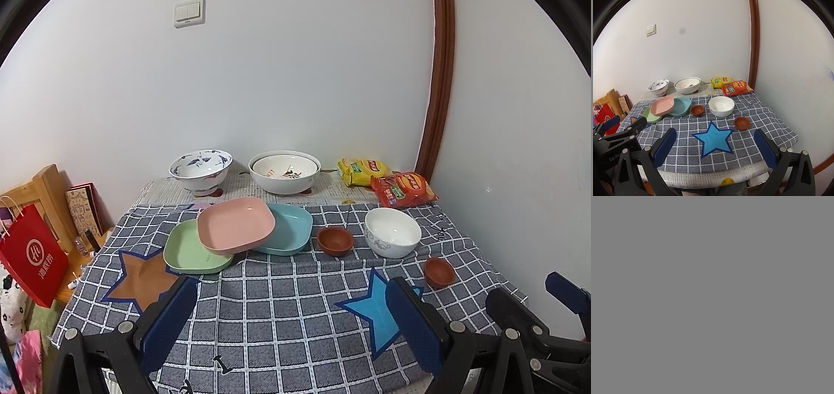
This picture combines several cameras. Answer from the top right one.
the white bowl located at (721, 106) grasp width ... 12 cm.
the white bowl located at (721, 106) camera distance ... 48 cm.
